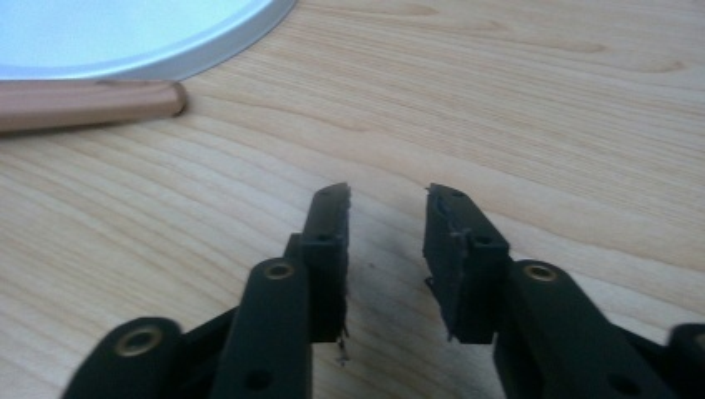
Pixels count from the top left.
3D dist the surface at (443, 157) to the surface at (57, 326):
14 cm.
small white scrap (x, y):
Not visible.
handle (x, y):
(88, 103)
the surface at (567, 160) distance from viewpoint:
14 cm.
